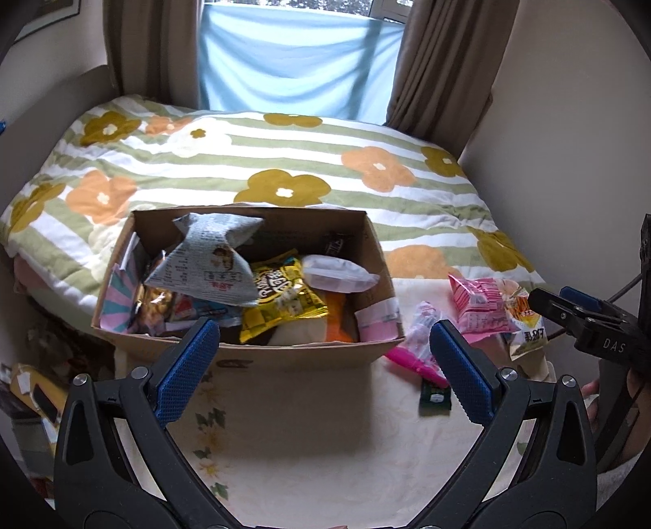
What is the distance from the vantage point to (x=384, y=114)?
1328 millimetres

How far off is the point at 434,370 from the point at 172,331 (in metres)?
0.305

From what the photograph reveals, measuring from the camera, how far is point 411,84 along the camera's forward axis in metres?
1.019

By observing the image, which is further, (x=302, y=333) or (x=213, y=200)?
(x=213, y=200)

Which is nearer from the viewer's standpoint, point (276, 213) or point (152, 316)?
point (152, 316)

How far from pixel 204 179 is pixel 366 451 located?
78.5cm

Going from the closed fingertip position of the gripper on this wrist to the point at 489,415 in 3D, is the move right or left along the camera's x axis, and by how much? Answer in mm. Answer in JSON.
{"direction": "right", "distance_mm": 50}

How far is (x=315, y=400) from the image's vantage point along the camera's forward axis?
24.8cm

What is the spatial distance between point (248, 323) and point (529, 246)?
1.049 metres

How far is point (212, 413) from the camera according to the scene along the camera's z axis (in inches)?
8.58

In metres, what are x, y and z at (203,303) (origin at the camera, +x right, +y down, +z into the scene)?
(-0.126, 0.055, 0.233)

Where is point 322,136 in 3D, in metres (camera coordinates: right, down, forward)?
(-0.009, -0.467, 0.962)

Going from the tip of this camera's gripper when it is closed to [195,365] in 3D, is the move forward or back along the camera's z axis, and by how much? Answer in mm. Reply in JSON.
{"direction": "back", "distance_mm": 51}

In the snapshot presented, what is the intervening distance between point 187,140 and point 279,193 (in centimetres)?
48.2

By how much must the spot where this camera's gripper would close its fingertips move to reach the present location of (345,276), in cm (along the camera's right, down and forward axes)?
(2.2, -0.7, 12.9)

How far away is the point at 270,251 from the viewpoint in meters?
0.329

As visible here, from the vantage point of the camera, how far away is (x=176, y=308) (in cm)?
22.0

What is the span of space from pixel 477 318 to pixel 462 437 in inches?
6.85

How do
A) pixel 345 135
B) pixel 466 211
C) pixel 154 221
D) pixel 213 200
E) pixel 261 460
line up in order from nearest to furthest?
pixel 261 460 < pixel 154 221 < pixel 213 200 < pixel 466 211 < pixel 345 135

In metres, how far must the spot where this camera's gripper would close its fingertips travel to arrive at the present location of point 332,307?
0.148

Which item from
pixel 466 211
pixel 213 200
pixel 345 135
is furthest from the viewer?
pixel 345 135

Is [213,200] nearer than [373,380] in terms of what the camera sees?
No

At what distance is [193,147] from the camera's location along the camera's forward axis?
2.572 ft

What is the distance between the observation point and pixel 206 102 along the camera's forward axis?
1175 millimetres

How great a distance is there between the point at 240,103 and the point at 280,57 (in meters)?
0.357

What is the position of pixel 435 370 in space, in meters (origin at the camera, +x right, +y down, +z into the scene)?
(0.140, 0.152, 0.268)

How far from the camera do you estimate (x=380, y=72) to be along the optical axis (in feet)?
3.703
